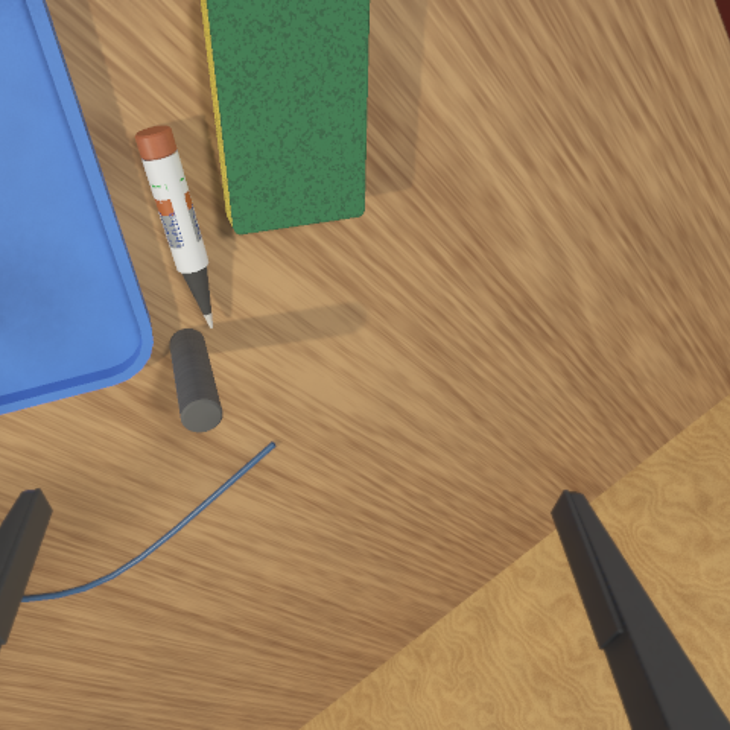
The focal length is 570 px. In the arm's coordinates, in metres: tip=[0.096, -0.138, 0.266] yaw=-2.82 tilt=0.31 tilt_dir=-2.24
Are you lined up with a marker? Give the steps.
Marker: pixel (177, 210)
Where the gripper would land: (186, 180)
Gap right in the picture ≈ -0.007 m
Gap up in the picture ≈ -0.009 m
Picture right, in the arm's axes = (cos(yaw), sin(yaw)) = (cos(-2.82), sin(-2.82)) = (-0.949, -0.316)
Picture up, in the arm's axes = (-sin(yaw), cos(yaw)) = (0.316, -0.949)
Move = gap right × picture right + gap up × picture up = -0.007 × (-0.949, -0.316) + (-0.009) × (0.316, -0.949) = (0.004, 0.011) m
New position = tip + move = (0.096, -0.138) + (0.004, 0.011) = (0.100, -0.127) m
Length of the move = √(0.004² + 0.011²) = 0.012 m
Lined up (within 0.02 m)? 0.012 < 0.02, so yes
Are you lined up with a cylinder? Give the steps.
Cylinder: pixel (195, 382)
Where the gripper would land: (186, 180)
Gap right in the picture ≈ -0.011 m
Gap up in the picture ≈ -0.087 m
Picture right, in the arm's axes = (cos(yaw), sin(yaw)) = (cos(-2.82), sin(-2.82)) = (-0.949, -0.316)
Picture up, in the arm's axes = (-sin(yaw), cos(yaw)) = (0.316, -0.949)
Move = gap right × picture right + gap up × picture up = -0.011 × (-0.949, -0.316) + (-0.087) × (0.316, -0.949) = (-0.017, 0.086) m
New position = tip + move = (0.096, -0.138) + (-0.017, 0.086) = (0.079, -0.052) m
Length of the move = √((-0.017)² + 0.086²) = 0.088 m
Lined up (within 0.02 m)? 0.088 ≥ 0.02, so no
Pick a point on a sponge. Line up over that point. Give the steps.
Sponge: pixel (289, 108)
Where the gripper would land: (186, 180)
Gap right in the picture ≈ 0.049 m
Gap up in the picture ≈ 0.035 m
Picture right, in the arm's axes = (cos(yaw), sin(yaw)) = (cos(-2.82), sin(-2.82)) = (-0.949, -0.316)
Picture up, in the arm's axes = (-sin(yaw), cos(yaw)) = (0.316, -0.949)
Move = gap right × picture right + gap up × picture up = 0.049 × (-0.949, -0.316) + 0.035 × (0.316, -0.949) = (-0.035, -0.049) m
New position = tip + move = (0.096, -0.138) + (-0.035, -0.049) = (0.061, -0.187) m
Length of the move = √((-0.035)² + (-0.049)²) = 0.060 m
Lined up before moving (within 0.02 m)? 0.060 ≥ 0.02, so no
